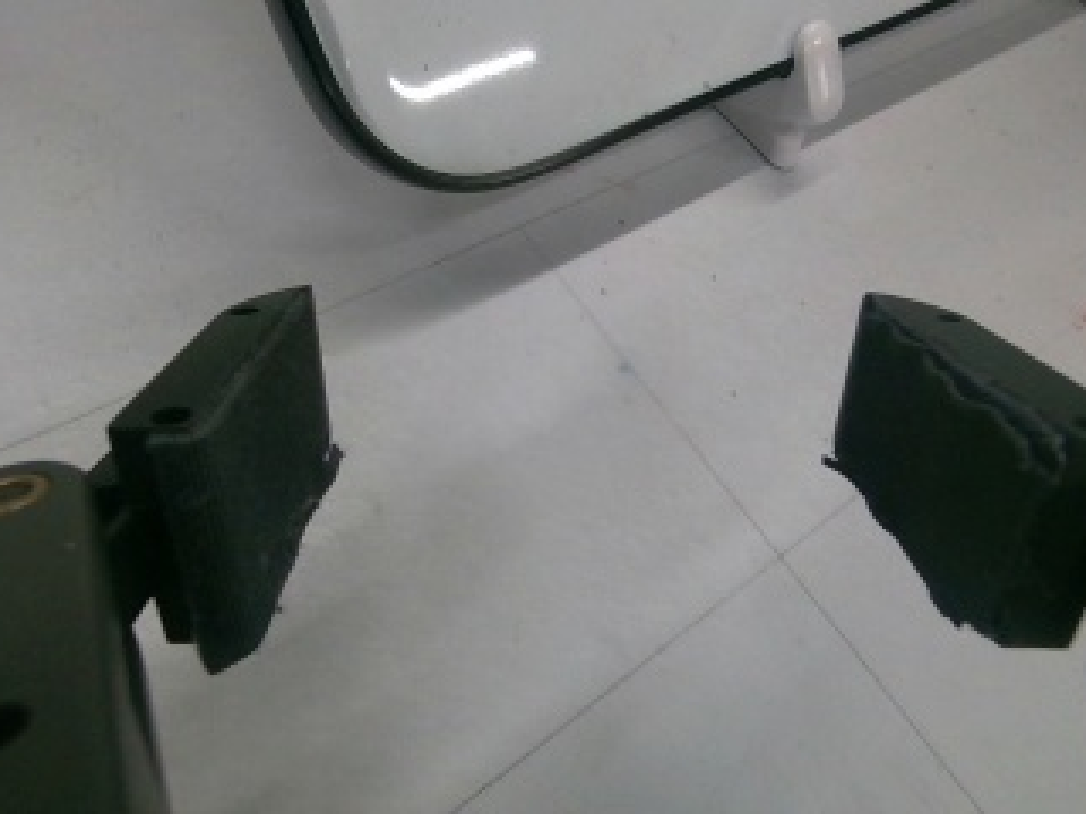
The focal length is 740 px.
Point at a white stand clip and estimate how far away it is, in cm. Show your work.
Pixel: (775, 110)
Endpoints: (750, 139), (839, 61)
Size in the image = √((839 - 750)² + (139 - 61)²) = 118 px
Real size ≈ 2.8 cm
Distance from the camera = focal length × real size / size in the image = 740 × 2.8 / 118 = 17.6 cm
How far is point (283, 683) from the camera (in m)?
0.121
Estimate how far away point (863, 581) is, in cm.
14.8
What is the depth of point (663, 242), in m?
0.178
